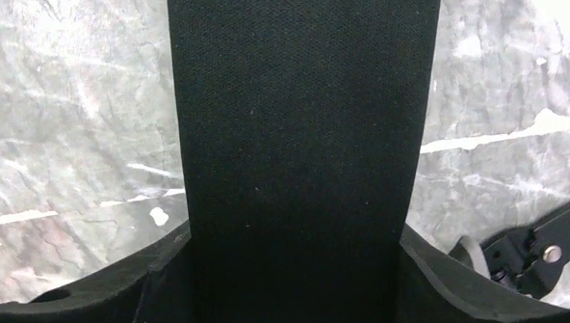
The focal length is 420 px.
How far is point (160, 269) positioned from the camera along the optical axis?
0.098 m

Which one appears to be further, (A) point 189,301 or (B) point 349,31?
(A) point 189,301

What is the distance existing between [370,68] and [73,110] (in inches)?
4.30

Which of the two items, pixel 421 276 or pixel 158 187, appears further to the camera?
pixel 158 187

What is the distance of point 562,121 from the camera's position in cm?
16.6

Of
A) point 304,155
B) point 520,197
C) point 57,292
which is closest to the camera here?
point 57,292

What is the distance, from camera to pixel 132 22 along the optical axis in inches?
5.79

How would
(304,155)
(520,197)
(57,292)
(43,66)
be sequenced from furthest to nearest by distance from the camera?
(520,197) > (43,66) > (304,155) > (57,292)

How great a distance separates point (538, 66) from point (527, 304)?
5.01 inches

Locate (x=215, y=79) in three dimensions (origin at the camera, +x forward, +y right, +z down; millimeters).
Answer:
(101, -16, -19)

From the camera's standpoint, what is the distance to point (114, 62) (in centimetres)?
15.0

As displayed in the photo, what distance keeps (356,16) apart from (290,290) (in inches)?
2.88

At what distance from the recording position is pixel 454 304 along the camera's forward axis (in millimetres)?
69

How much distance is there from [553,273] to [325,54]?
15.2cm

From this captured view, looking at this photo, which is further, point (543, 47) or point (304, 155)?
point (543, 47)

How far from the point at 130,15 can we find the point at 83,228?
0.081 metres

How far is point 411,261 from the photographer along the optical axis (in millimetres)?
99

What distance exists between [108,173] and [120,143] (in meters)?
0.013

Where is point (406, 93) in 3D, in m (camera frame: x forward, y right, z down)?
(0.102, 0.030, -0.017)

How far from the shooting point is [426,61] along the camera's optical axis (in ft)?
0.331

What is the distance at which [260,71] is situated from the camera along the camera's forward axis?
100 millimetres

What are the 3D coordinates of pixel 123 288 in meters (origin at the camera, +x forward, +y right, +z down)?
(0.082, -0.031, 0.025)

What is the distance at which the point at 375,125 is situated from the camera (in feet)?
0.340
